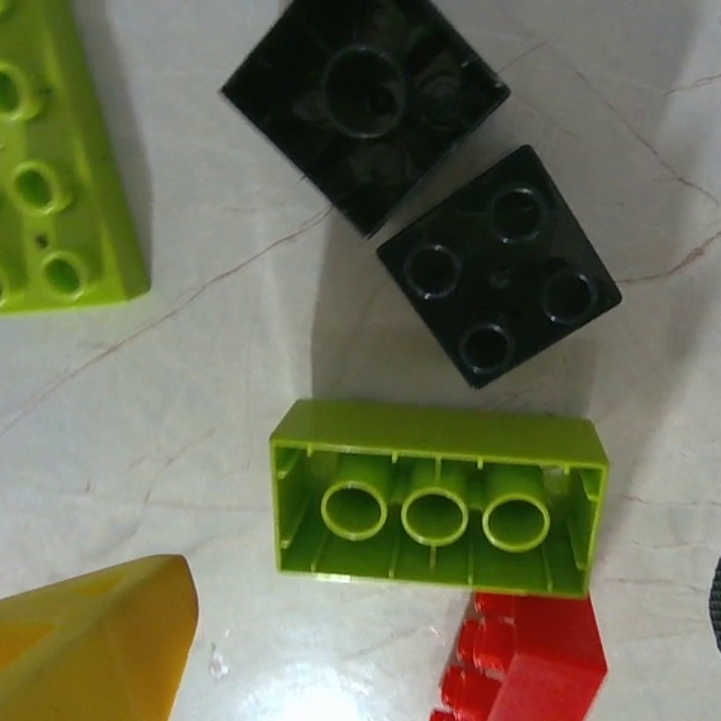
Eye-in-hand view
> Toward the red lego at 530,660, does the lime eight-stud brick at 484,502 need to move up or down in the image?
Down
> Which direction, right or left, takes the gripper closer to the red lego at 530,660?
Right
